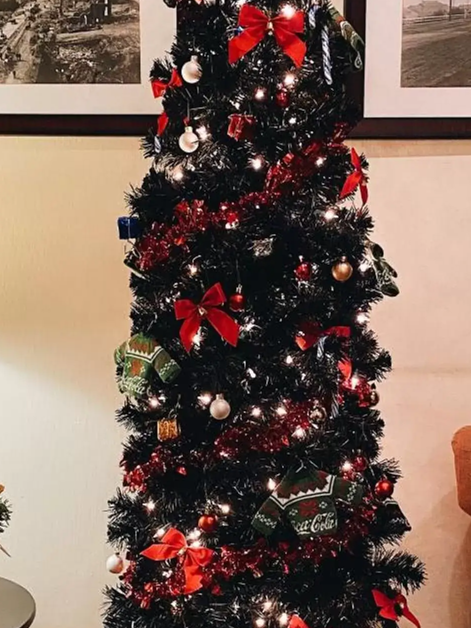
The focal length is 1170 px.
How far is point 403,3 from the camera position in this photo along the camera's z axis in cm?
242

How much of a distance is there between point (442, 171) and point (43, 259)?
2.80 ft

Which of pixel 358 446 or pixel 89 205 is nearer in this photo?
pixel 358 446

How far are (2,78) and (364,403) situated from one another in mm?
1018

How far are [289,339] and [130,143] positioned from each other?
665mm

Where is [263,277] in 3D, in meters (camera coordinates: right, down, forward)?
(0.05, -0.06, 1.99)

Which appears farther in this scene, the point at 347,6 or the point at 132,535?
the point at 347,6

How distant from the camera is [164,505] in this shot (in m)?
2.02

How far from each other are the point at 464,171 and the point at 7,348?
103 centimetres

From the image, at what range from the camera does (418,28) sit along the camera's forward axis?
2.43m

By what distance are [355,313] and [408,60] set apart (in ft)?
2.24

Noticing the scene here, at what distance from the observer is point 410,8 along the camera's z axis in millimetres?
2424

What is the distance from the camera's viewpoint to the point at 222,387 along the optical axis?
196 cm

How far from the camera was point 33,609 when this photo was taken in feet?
7.35

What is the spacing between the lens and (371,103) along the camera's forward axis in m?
2.44

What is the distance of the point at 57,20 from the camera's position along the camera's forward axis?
2401 millimetres

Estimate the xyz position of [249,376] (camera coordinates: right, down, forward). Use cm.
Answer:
(2, 11, 198)

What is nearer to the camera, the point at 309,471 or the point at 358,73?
the point at 309,471

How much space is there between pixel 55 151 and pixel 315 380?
813 millimetres

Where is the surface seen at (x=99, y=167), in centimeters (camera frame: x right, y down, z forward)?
(-28, -30, 243)

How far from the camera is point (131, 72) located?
2411 millimetres
